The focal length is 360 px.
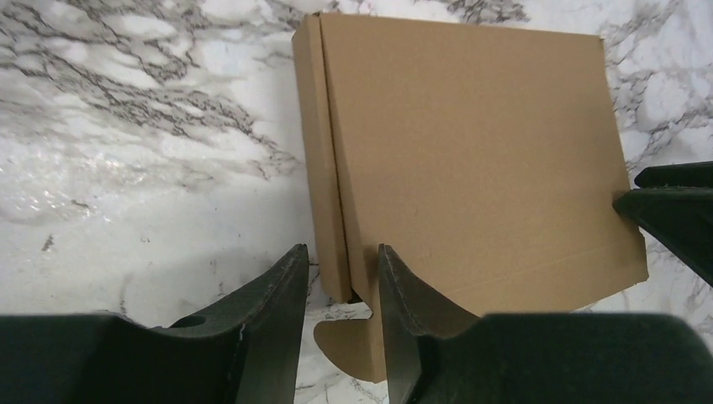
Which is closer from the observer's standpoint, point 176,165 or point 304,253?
point 304,253

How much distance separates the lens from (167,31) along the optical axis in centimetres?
16.3

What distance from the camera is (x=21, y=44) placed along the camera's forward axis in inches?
5.62

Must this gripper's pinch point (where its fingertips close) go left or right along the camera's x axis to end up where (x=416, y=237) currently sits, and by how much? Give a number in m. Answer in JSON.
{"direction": "right", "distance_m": 0.032}

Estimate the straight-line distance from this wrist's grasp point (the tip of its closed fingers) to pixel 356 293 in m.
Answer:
0.02

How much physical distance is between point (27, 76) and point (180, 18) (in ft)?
0.21

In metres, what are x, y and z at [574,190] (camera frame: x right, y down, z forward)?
(0.122, -0.009, 0.206)

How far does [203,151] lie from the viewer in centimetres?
17.0

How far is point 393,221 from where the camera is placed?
15.9 centimetres

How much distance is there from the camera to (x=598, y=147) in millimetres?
219

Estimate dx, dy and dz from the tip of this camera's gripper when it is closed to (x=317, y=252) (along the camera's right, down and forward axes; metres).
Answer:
(-0.014, 0.004, 0.037)

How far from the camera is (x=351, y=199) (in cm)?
15.4

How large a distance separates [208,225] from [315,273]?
0.194ft

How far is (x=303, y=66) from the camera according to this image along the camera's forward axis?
0.550ft

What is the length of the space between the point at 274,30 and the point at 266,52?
0.01 meters

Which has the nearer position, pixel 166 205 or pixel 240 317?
pixel 240 317

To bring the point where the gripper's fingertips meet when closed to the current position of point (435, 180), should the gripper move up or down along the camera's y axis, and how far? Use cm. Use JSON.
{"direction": "up", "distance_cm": 3.1}

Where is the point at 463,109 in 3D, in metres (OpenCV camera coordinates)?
(0.051, -0.047, 0.179)

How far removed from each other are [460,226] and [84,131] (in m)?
0.17

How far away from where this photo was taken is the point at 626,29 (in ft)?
0.97

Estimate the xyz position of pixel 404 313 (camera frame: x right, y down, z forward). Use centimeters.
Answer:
(1.0, 2.3, 7.9)

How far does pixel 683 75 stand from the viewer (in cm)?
33.3

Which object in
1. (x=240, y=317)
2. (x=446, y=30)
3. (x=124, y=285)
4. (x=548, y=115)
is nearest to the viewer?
(x=240, y=317)

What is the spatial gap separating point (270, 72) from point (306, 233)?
83mm

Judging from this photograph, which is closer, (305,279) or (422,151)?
(305,279)

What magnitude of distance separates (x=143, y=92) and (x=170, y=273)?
0.08m

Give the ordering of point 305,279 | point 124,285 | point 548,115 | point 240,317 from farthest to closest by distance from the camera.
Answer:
1. point 548,115
2. point 124,285
3. point 305,279
4. point 240,317
